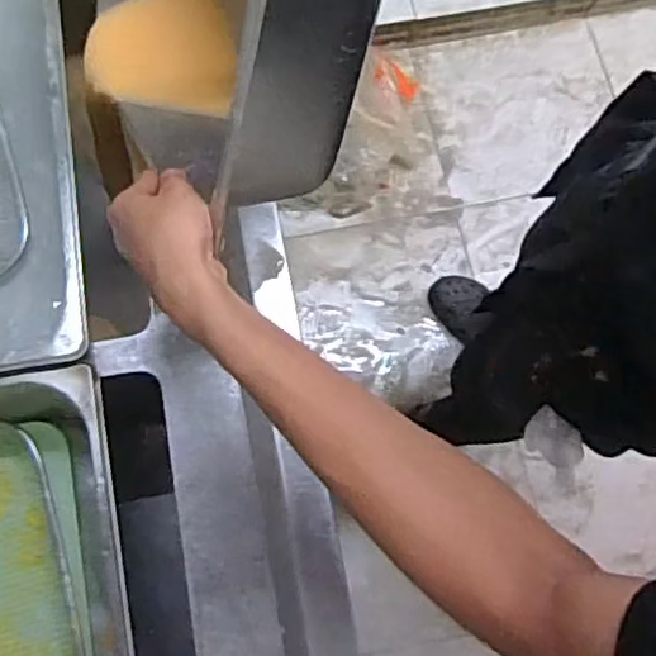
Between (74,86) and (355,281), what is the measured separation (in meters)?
0.796

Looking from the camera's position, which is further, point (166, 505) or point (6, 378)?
point (166, 505)

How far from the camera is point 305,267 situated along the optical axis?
160.8cm

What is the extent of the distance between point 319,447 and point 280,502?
0.239 metres

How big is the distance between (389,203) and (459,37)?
0.421 m

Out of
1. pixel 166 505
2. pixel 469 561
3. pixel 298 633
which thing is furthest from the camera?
pixel 166 505

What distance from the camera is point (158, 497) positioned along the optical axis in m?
0.919

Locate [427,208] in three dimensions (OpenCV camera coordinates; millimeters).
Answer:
(204, -258, 1663)

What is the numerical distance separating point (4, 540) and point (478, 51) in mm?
1475

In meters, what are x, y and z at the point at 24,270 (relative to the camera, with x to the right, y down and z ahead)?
(-0.310, -0.059, 0.742)

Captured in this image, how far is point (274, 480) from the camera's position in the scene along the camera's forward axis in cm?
64.3

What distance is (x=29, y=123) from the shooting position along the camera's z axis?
77.1 cm

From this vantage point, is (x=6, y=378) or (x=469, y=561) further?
(x=6, y=378)

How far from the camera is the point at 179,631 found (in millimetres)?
862

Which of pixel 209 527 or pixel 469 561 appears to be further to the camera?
pixel 209 527

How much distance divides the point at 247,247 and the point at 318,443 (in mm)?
297

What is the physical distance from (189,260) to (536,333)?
298 mm

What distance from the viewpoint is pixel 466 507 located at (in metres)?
0.391

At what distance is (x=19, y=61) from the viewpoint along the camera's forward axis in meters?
0.777

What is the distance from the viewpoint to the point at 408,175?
5.472 feet

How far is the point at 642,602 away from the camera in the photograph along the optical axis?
32.0 cm

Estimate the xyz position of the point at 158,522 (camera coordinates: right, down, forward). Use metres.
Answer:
(-0.209, 0.235, 0.911)

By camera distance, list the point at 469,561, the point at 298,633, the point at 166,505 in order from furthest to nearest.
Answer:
the point at 166,505, the point at 298,633, the point at 469,561
